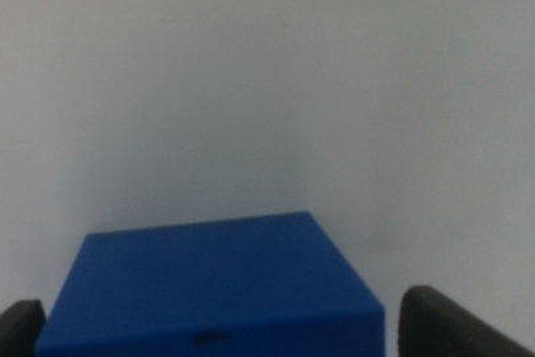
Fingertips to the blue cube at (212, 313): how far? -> 25mm
